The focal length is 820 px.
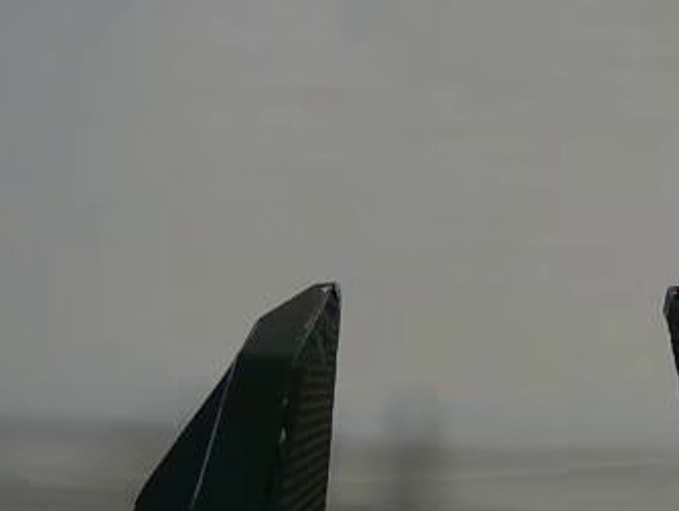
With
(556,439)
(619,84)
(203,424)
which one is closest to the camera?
(203,424)

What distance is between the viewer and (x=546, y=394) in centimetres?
30.0

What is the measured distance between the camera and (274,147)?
35.6cm

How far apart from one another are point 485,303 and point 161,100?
0.568ft

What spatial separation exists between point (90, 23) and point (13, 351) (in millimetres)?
167

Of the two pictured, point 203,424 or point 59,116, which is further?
point 59,116

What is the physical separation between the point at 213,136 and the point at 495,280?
13.8 centimetres

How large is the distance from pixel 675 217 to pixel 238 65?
207mm

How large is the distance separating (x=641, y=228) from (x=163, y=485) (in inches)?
11.22

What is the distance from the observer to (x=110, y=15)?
1.324ft

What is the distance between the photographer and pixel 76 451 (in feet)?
1.063

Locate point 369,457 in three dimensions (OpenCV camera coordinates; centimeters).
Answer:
(1.1, 7.4, 30.5)

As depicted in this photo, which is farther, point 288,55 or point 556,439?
point 288,55

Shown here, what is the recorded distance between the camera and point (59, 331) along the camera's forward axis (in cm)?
32.7

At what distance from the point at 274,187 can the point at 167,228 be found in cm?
4.6

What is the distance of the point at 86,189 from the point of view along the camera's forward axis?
355 mm

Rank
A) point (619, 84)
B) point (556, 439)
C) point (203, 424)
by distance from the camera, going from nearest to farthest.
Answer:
point (203, 424), point (556, 439), point (619, 84)

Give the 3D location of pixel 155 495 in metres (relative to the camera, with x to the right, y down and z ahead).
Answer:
(-0.017, 0.022, 0.078)

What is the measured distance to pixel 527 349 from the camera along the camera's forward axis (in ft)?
1.005

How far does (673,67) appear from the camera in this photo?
0.362 metres

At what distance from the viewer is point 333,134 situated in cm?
35.6

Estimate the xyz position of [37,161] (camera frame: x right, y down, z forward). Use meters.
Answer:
(-0.129, -0.041, 0.365)

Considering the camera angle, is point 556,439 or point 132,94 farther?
point 132,94
